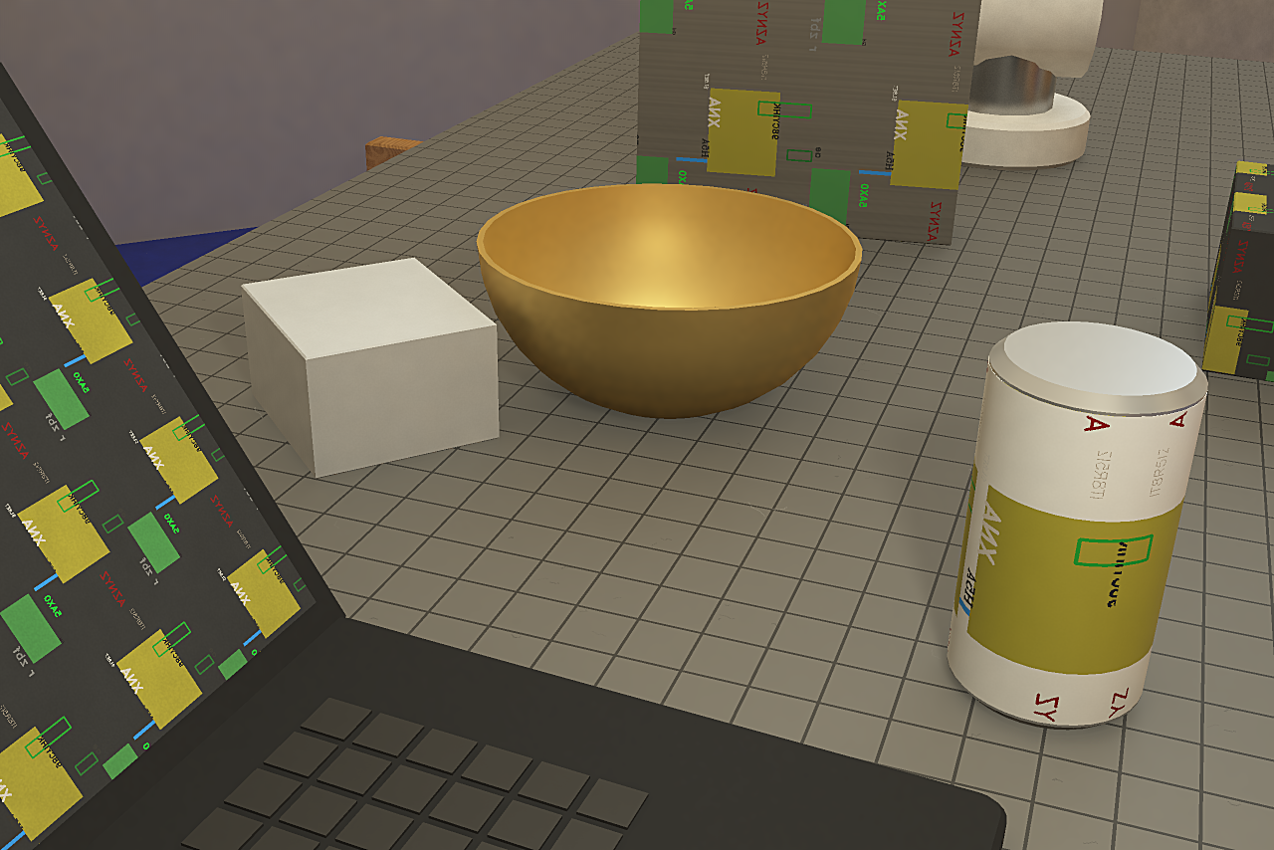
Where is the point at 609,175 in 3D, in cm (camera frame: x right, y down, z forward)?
(-2.0, -18.0, 104.0)

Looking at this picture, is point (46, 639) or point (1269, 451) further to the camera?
point (1269, 451)

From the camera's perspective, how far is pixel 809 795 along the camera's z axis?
0.43 m

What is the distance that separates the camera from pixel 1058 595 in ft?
1.48

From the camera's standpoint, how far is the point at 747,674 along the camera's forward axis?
500mm

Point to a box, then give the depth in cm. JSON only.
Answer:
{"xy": [371, 364], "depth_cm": 61.0}

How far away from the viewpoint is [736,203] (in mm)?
757

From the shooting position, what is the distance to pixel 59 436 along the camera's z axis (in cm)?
43.7

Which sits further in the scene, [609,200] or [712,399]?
[609,200]

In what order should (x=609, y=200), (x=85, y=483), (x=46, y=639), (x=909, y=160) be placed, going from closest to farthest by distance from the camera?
(x=46, y=639)
(x=85, y=483)
(x=609, y=200)
(x=909, y=160)

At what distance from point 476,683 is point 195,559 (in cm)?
9.9

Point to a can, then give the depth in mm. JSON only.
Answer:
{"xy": [1072, 520], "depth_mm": 438}

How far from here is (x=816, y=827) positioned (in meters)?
0.41

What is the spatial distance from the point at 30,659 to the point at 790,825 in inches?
8.70

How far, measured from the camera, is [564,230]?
75.0 centimetres

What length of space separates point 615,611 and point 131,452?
181 mm

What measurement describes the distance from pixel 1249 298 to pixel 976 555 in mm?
337

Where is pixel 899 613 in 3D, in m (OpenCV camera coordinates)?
(0.098, 0.070, 0.536)

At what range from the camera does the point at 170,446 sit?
18.48 inches
